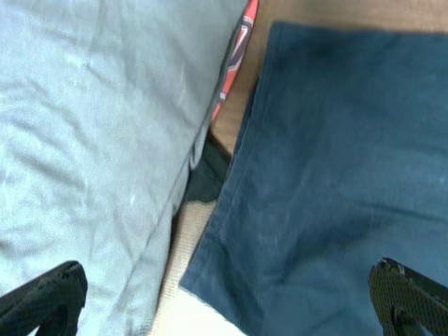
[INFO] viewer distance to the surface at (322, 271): 258 mm
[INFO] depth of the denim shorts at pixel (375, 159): 255 mm
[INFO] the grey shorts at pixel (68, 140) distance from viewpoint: 261 mm
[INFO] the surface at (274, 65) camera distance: 270 mm
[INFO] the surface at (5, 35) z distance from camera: 273 mm
